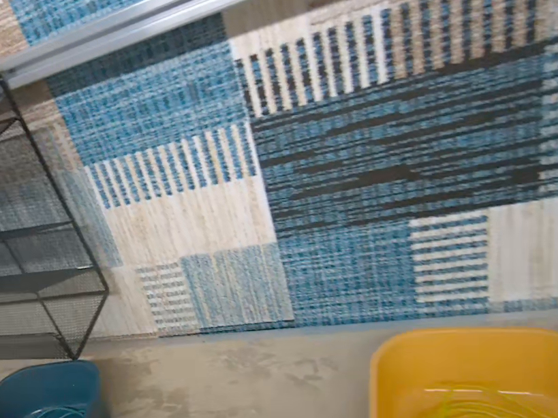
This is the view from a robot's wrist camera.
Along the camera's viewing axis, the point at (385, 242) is 0.57 m out.
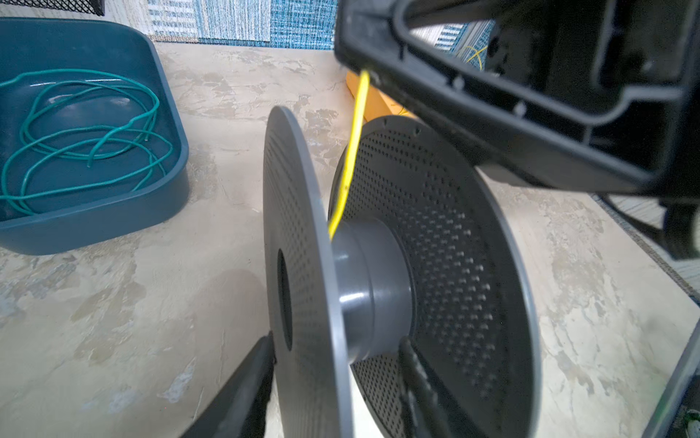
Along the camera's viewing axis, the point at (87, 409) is 0.17 m out.
